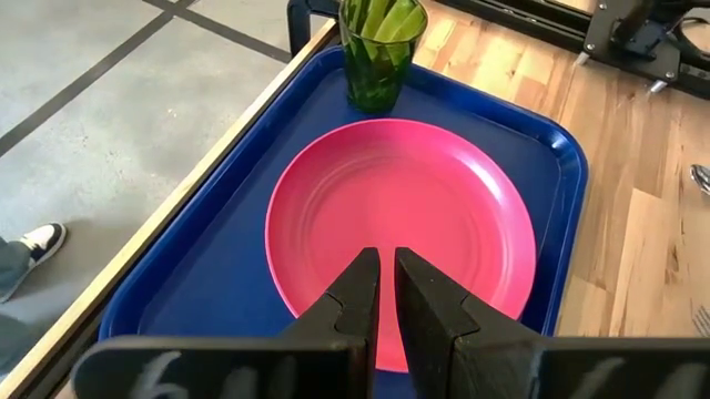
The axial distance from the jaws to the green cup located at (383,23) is 36 centimeters.
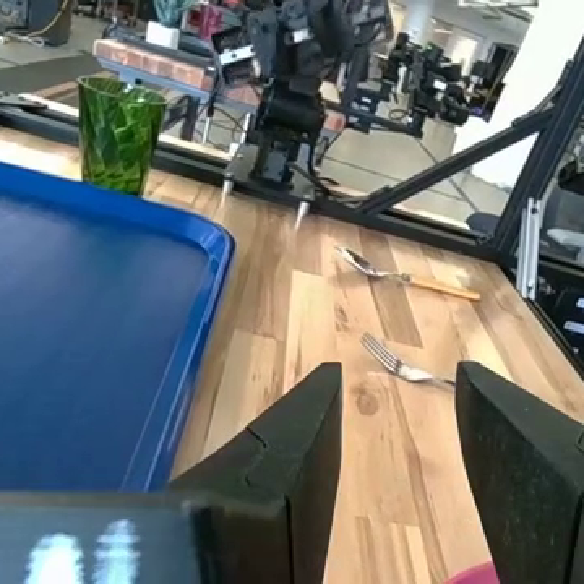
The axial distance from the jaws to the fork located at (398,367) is 31 centimeters.
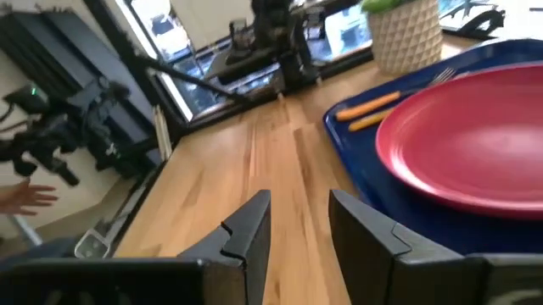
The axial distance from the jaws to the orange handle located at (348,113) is 38 centimeters.
